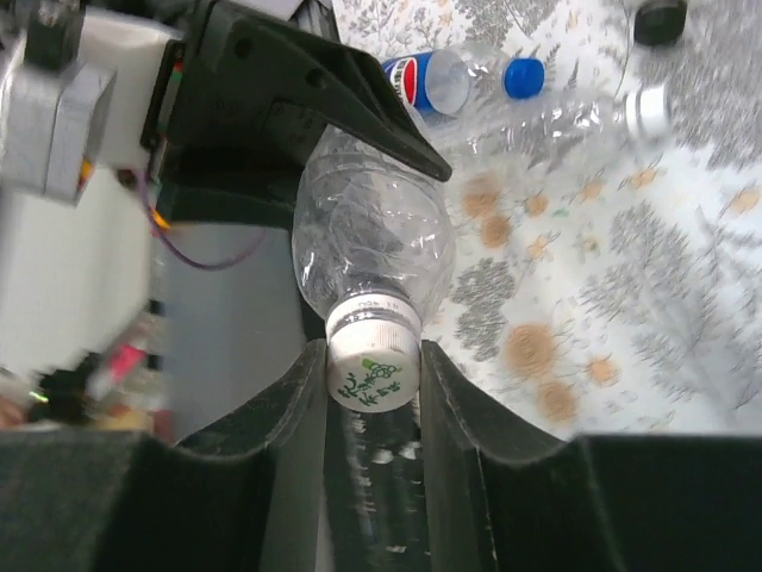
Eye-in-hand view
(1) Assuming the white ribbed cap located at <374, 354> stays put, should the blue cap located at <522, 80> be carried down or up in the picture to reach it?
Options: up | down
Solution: down
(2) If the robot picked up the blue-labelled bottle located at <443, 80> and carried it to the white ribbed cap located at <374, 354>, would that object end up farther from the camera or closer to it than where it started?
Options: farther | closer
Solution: closer
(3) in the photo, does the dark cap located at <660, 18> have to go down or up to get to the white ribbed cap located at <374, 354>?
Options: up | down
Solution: down
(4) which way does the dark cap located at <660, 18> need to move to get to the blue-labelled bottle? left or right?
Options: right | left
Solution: left
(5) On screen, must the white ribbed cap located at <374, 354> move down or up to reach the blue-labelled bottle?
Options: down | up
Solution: up
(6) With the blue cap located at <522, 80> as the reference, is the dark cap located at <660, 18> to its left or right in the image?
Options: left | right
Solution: right
